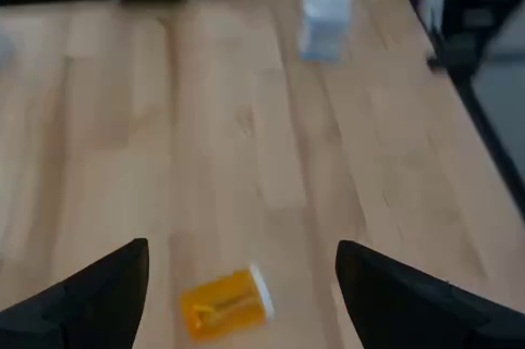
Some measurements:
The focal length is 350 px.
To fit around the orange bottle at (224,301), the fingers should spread 4.3 cm.
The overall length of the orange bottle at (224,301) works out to 7.0 cm.
